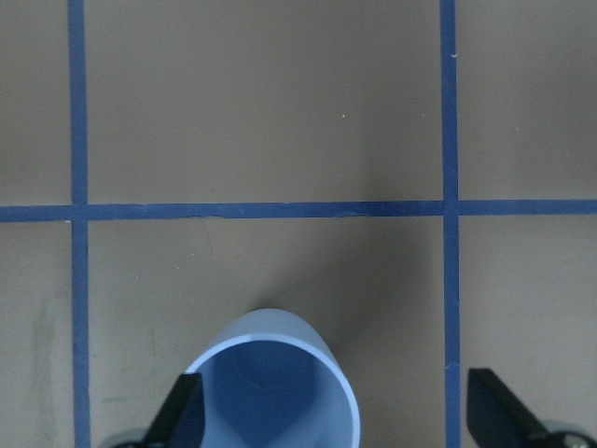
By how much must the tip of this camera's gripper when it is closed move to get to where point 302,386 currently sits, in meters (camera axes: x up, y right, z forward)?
(-0.040, -0.010, 0.100)

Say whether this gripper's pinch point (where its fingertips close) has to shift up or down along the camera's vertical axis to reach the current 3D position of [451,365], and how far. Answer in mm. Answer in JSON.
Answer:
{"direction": "down", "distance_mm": 32}

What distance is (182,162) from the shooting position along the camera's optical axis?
0.268 m

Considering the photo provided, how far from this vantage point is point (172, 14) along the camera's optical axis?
0.266 meters

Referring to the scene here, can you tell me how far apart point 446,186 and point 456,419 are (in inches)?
5.87

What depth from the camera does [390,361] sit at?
275 mm

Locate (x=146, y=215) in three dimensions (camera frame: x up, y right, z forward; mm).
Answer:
(6, -95, 268)

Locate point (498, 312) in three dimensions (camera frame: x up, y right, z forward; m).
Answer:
(-0.056, 0.126, 0.276)

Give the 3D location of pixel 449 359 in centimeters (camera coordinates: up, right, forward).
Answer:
(-8.6, 9.5, 27.6)

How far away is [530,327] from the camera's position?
0.909ft

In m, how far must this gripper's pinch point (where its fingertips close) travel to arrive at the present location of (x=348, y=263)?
0.119

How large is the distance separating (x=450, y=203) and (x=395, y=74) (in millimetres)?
88

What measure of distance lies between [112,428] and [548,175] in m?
0.318

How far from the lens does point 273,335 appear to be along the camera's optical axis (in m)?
0.176

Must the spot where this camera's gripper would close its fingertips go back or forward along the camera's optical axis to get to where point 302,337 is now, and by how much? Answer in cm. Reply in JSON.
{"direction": "forward", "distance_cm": 2.5}

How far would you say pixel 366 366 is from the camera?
27.4 centimetres

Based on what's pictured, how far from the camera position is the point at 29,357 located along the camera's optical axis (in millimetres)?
268

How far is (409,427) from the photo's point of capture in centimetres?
27.6

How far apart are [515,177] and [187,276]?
216 millimetres

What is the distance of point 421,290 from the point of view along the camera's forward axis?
27.4 centimetres

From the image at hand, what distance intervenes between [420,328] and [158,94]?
219 millimetres

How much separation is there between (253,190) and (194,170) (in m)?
0.038
